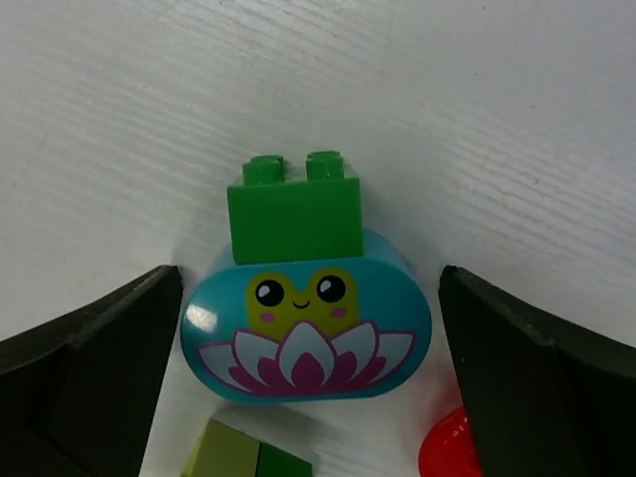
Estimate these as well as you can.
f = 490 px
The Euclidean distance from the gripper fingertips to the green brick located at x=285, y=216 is 38 millimeters.
